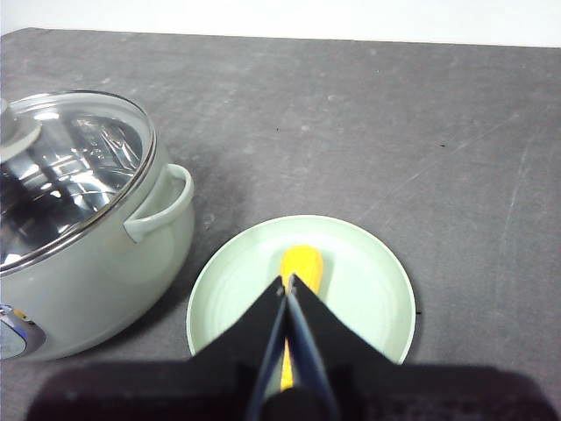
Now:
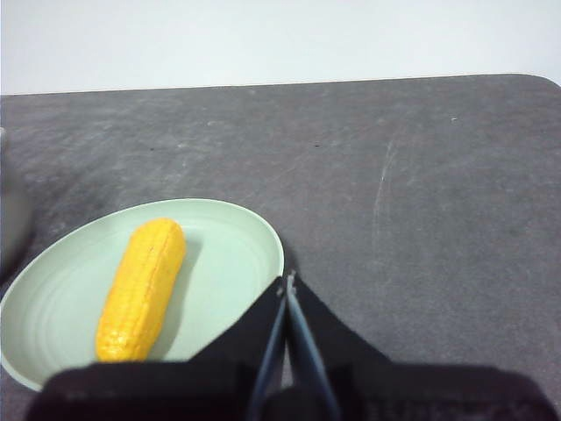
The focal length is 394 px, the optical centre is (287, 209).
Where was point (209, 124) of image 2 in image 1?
[329, 98]
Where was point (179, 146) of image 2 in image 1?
[302, 129]
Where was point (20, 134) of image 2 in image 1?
[155, 93]
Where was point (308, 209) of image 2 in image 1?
[432, 234]
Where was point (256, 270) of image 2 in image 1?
[385, 304]
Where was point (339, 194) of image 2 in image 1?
[465, 219]
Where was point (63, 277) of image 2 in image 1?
[225, 281]
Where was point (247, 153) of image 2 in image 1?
[370, 146]
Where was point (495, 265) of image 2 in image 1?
out of view
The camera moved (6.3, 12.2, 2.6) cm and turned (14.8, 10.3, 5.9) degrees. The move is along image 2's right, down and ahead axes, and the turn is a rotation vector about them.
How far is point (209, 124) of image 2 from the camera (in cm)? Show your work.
Same point in image 1: (329, 98)
Lens distortion: small
Corrected for the turn = (329, 98) rotated by (-14.8, -10.3, -5.9) degrees = (251, 203)
Disparity in y = 203 − 124 = 79 px
Pixels from centre = 203 − 209 = -6 px
Depth = (focal length × move down − pixels from centre × move ahead) / disparity = (394 × 12.2 − (-6) × 2.6) / 79 = (4806.8 − (-15.6)) / 79 = 4822.4 / 79 = 61.0 cm
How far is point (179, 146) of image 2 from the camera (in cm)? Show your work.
Same point in image 1: (302, 129)
Lens distortion: small
Corrected for the turn = (302, 129) rotated by (-14.8, -10.3, -5.9) degrees = (228, 234)
Disparity in y = 234 − 146 = 88 px
Pixels from centre = 234 − 209 = 25 px
Depth = (focal length × move down − pixels from centre × move ahead) / disparity = (394 × 12.2 − 25 × 2.6) / 88 = (4806.8 − 65) / 88 = 4741.8 / 88 = 53.9 cm
